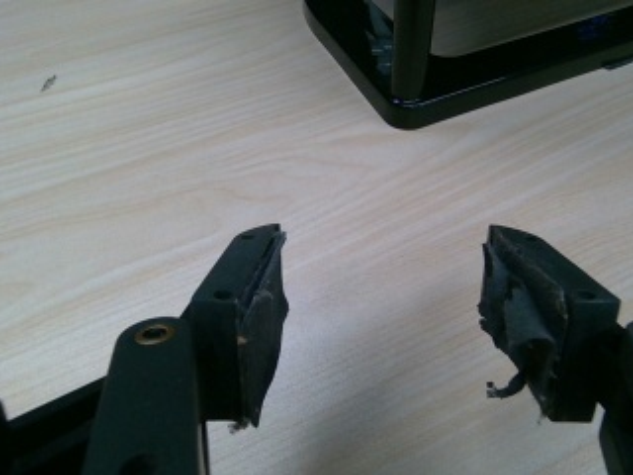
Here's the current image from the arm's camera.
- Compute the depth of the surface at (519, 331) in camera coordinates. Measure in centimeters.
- roughly 8.0 centimeters
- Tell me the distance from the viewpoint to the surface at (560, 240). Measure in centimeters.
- roughly 16.2 centimeters
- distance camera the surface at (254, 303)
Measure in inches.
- roughly 3.1 inches
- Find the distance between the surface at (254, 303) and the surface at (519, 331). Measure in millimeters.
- roughly 51 millimeters
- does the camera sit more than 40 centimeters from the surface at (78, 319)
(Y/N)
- N
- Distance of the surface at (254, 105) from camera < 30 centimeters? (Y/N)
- Y
